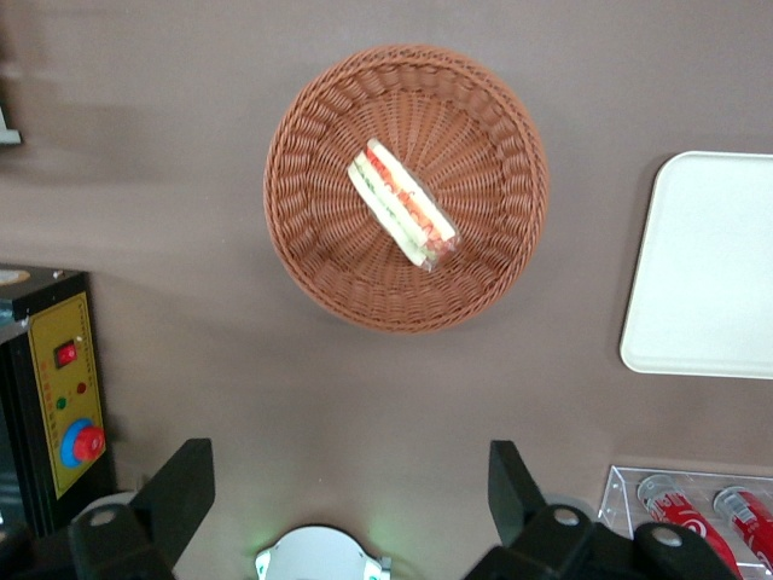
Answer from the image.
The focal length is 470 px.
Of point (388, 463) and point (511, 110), point (388, 463) is lower.
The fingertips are 406mm off the table.
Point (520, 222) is 41mm above the table.
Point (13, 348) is 124mm above the table.
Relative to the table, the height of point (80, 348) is 36mm.
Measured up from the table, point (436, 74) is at 42mm.
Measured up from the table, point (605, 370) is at 0mm.
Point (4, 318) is 122mm above the table.
